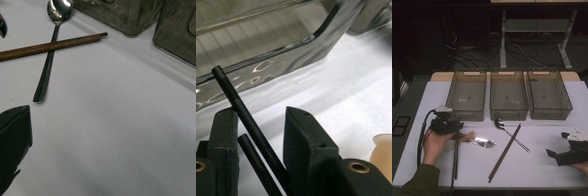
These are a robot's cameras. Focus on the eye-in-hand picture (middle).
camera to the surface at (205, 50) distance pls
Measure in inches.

Maybe 5.7 in.

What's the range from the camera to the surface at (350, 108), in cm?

Its depth is about 16.8 cm.

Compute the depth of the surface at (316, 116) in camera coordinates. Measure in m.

Roughly 0.155 m.

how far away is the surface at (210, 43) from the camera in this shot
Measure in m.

It's about 0.149 m away.

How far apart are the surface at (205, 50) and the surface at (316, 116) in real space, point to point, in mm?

It comes to 79 mm.

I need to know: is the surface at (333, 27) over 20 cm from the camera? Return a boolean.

False

